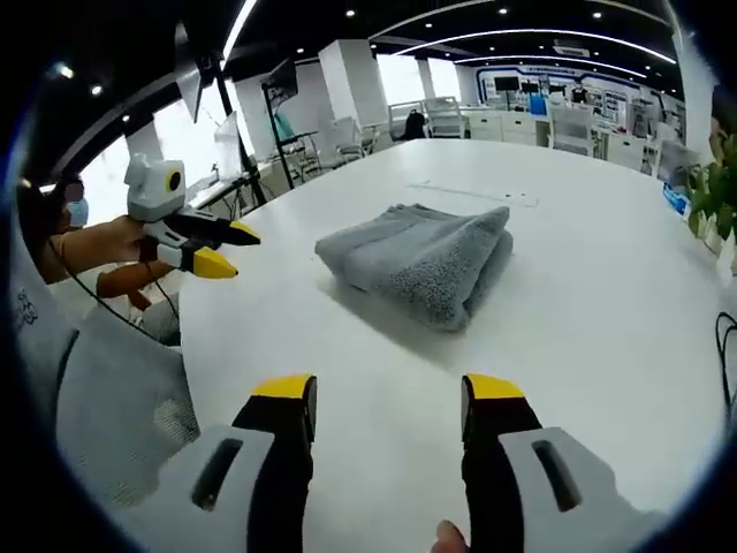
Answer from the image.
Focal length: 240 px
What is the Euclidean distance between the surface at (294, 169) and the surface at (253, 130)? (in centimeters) 270.0
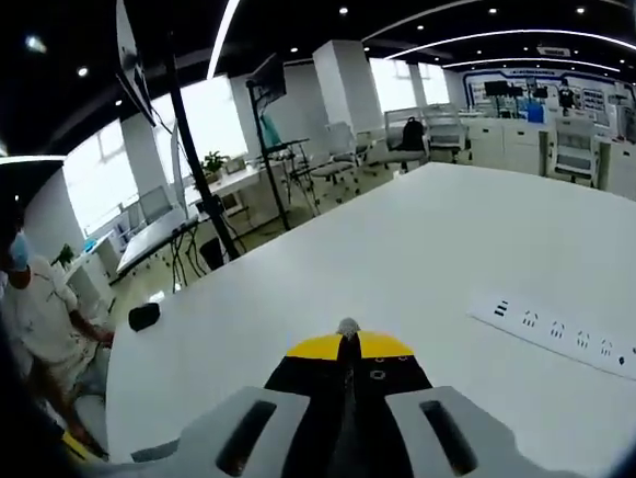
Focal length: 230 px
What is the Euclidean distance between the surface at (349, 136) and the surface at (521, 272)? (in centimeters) 317.2
